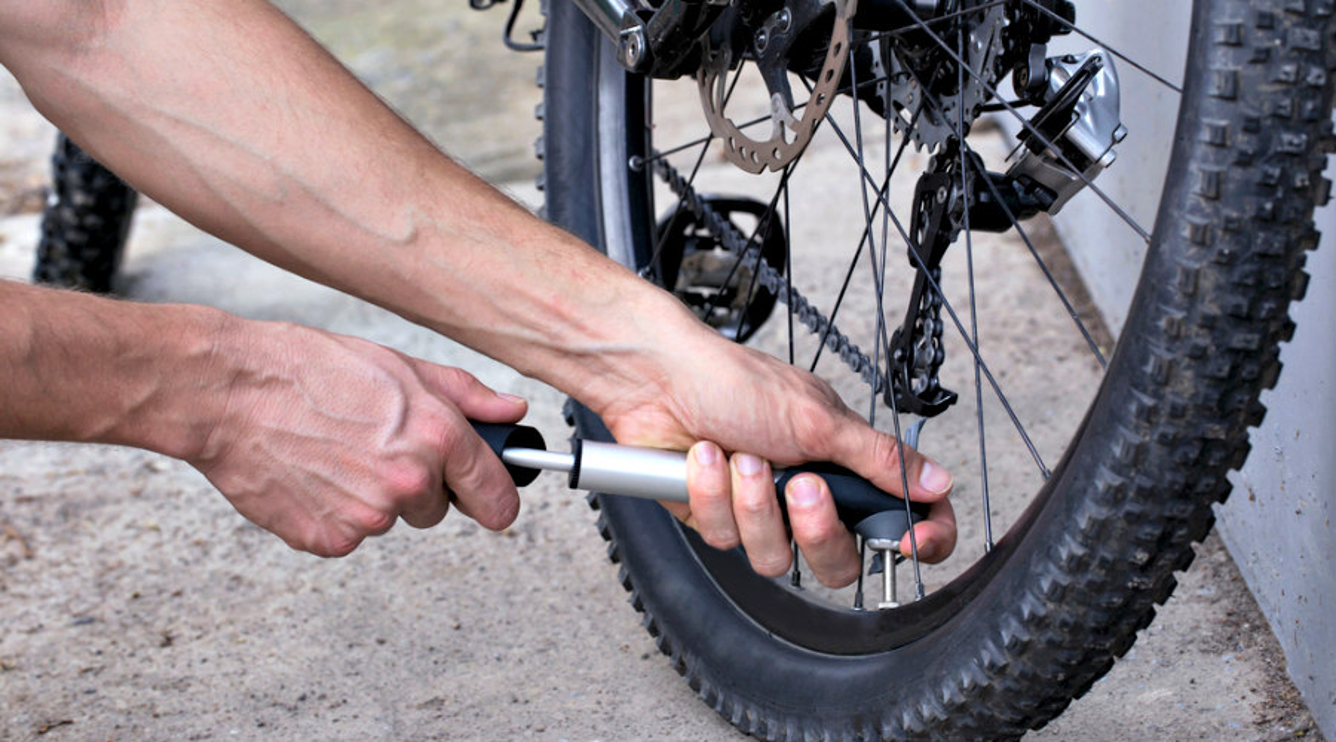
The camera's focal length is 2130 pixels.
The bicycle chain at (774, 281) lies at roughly 105.7 cm from the camera.
